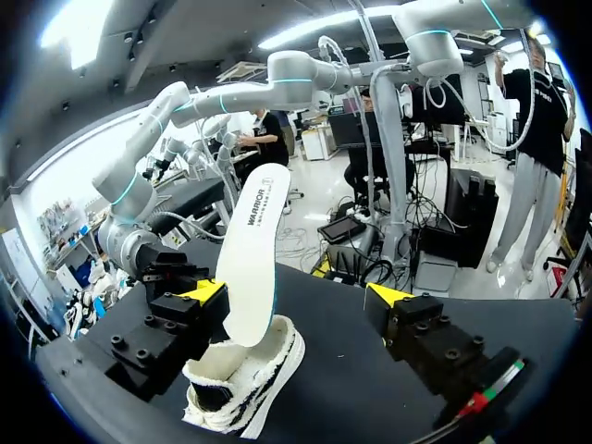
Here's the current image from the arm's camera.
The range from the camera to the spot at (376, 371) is 7.3 inches.
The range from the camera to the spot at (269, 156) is 87.3 inches.
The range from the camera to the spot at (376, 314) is 3.4 inches.
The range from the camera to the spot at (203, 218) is 79.8 inches.
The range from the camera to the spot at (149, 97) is 106.7 inches.
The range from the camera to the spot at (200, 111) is 19.5 inches.
